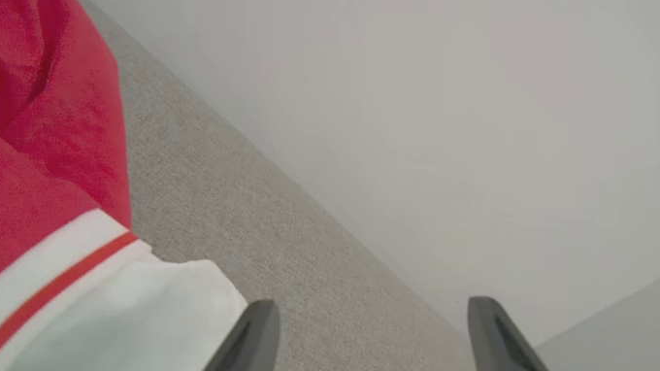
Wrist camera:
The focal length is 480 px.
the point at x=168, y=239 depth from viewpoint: 25.8 centimeters.
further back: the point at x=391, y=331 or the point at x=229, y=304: The point at x=391, y=331.
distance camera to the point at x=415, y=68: 56.4 centimeters.
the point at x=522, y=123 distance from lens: 57.9 centimeters.
